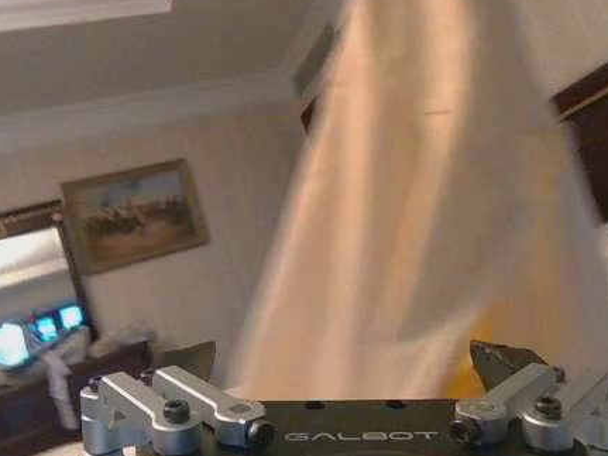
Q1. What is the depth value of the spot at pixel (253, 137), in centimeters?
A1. About 409.1cm

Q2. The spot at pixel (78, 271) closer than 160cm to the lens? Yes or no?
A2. No

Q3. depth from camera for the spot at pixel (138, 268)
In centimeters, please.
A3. About 359.6cm

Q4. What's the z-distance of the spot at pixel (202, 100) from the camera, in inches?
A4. About 158.5in

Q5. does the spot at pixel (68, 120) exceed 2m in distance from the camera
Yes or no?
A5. Yes

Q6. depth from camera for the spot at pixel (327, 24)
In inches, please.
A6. About 137.7in

